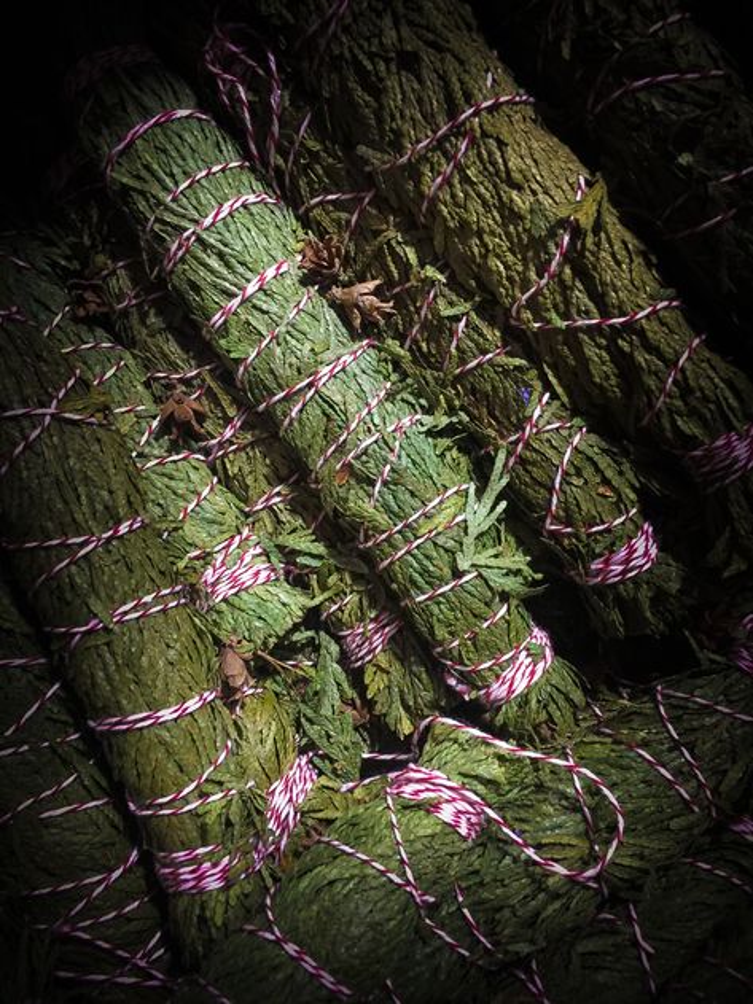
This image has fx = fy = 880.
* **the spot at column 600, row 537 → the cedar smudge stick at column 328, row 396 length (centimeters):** 7
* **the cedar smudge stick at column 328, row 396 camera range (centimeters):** 22
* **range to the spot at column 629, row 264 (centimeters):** 20
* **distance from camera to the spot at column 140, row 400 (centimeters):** 23
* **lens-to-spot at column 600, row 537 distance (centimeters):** 21
